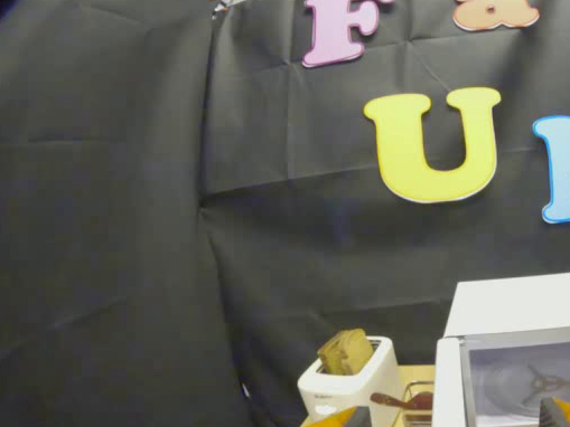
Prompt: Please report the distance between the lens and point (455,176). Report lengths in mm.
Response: 809

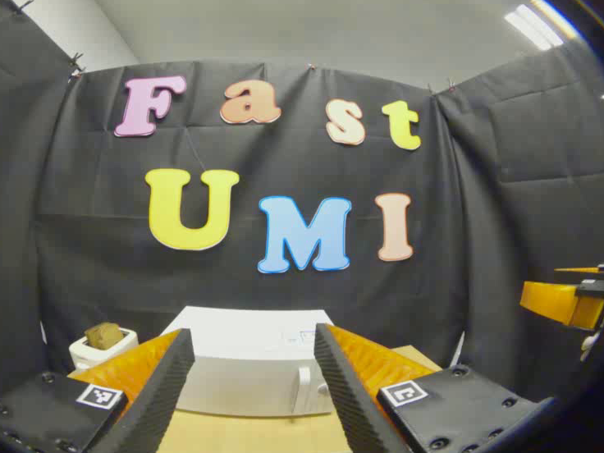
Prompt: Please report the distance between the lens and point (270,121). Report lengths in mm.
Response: 1009

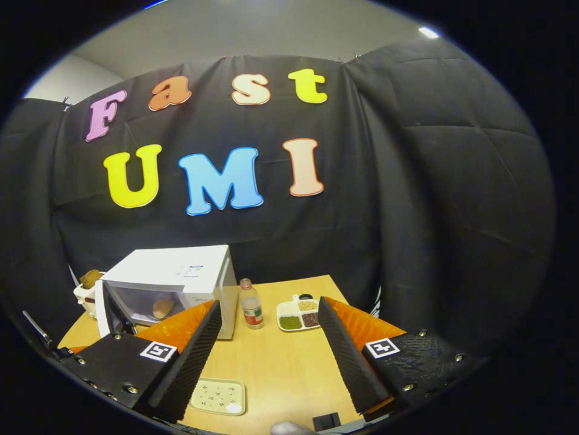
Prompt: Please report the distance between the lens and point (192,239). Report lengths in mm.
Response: 795

